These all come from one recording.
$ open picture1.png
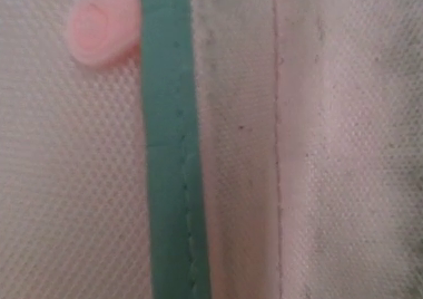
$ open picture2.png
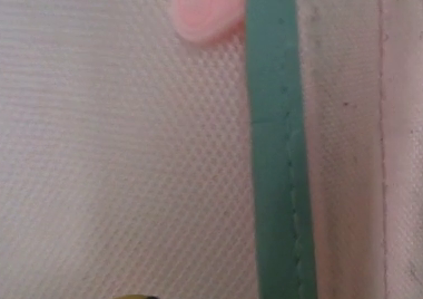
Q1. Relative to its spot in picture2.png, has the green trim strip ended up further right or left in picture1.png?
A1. Left.

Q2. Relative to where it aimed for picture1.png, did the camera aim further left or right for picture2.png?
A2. Left.

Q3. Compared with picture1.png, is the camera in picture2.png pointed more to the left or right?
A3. Left.

